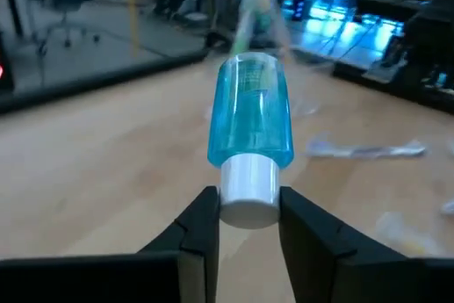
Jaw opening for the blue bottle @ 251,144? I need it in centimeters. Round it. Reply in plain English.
The blue bottle @ 251,144 is roughly 3 centimeters across.
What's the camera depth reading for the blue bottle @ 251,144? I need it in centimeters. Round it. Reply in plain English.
The z-distance from the camera to the blue bottle @ 251,144 is 10 centimeters.
